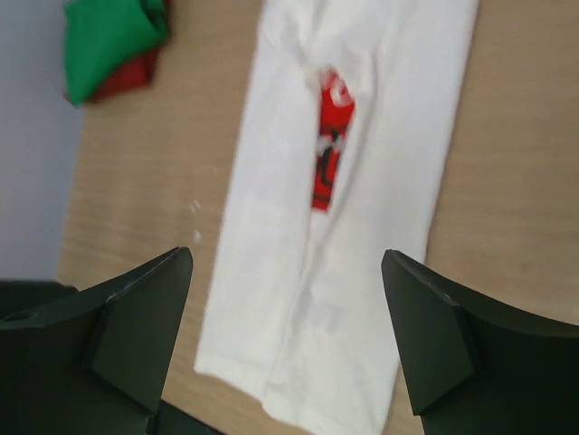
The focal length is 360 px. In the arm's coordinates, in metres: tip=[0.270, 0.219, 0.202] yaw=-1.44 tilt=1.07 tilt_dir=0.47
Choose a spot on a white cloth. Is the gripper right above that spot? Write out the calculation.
White cloth: at (298, 334)
Where the gripper would land: (403, 257)
Gap right in the picture ≈ -0.107 m
Gap up in the picture ≈ -0.081 m
Picture right, in the arm's axes = (cos(yaw), sin(yaw)) = (cos(-1.44), sin(-1.44)) = (0.130, -0.991)
Picture up, in the arm's axes = (-sin(yaw), cos(yaw)) = (0.991, 0.130)
Move = gap right × picture right + gap up × picture up = -0.107 × (0.130, -0.991) + (-0.081) × (0.991, 0.130) = (-0.094, 0.096) m
Goal = tip + move = (0.270, 0.219) + (-0.094, 0.096) = (0.176, 0.315) m
Distance to move = √((-0.094)² + 0.096²) = 0.134 m
Lined up (within 0.02 m)? 0.134 ≥ 0.02, so no
